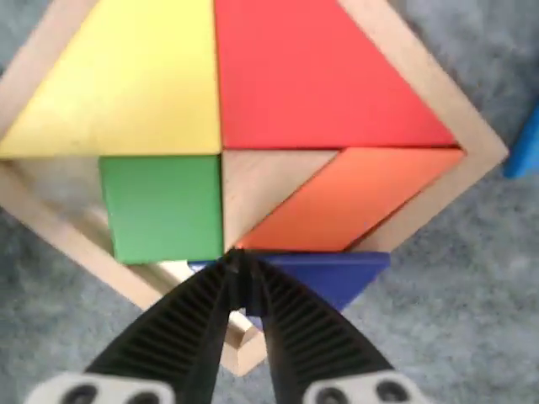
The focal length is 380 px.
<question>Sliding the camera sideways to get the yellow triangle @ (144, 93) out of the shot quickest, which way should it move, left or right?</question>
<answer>right</answer>
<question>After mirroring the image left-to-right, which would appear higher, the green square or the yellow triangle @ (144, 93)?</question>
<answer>the yellow triangle</answer>
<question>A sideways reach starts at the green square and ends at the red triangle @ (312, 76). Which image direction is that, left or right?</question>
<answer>right</answer>
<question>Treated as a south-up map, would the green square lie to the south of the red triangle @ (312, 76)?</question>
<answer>no</answer>
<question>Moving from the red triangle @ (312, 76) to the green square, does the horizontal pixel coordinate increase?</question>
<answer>no</answer>
